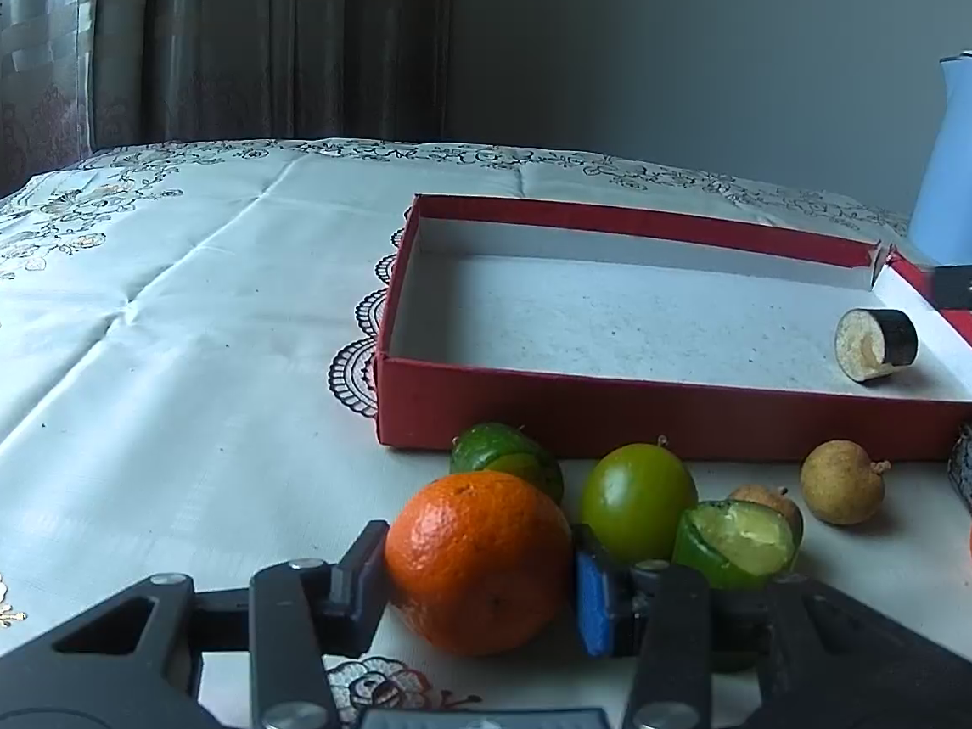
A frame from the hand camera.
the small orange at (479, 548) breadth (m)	0.039
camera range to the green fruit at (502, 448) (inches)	6.7
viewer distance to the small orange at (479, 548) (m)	0.124
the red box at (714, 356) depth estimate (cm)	28.5
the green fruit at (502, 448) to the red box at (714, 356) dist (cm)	15.7
